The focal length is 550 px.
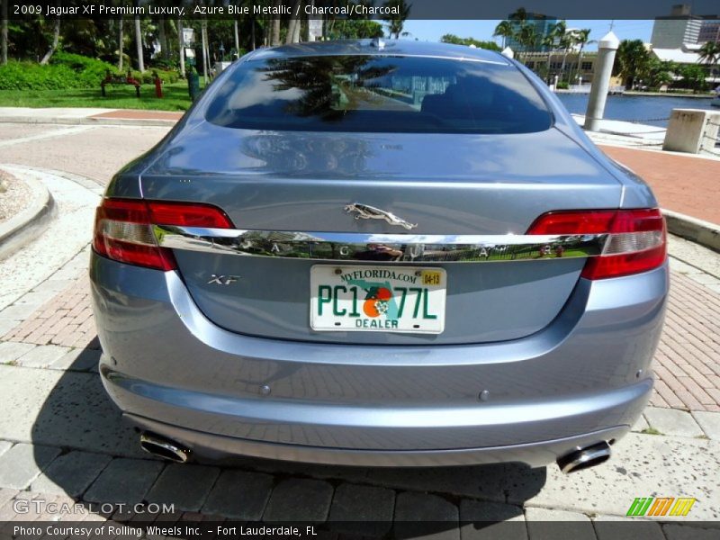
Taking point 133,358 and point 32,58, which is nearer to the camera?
point 133,358

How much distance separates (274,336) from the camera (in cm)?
164

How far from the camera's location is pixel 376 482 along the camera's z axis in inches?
88.0

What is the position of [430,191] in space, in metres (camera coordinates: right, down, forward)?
(0.19, -0.22, 1.50)

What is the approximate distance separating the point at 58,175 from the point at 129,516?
22.7 feet

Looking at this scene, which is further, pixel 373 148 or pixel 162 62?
pixel 162 62

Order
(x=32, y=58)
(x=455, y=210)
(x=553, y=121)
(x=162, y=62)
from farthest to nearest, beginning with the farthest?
(x=162, y=62)
(x=32, y=58)
(x=553, y=121)
(x=455, y=210)

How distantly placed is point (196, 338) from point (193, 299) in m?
0.12

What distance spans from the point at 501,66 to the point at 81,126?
14.0m

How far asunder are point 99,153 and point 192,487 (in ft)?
29.9

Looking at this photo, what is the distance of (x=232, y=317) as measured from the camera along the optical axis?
1.65m

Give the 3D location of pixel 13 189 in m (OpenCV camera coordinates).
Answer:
(-3.80, -0.88, 6.00)

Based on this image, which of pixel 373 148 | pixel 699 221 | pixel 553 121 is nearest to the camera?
pixel 373 148

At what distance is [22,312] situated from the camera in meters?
3.69

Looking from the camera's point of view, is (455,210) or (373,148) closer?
(455,210)

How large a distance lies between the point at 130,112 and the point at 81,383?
15.5 m

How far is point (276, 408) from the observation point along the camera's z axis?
1640 mm

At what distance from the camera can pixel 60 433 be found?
8.26 ft

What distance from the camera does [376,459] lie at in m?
1.66

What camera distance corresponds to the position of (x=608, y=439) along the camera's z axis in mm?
1764

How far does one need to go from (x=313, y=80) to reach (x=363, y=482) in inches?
69.7

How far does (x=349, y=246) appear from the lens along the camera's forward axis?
1.52m

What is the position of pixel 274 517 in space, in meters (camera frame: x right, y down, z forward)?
(-0.33, 0.94, 2.08)
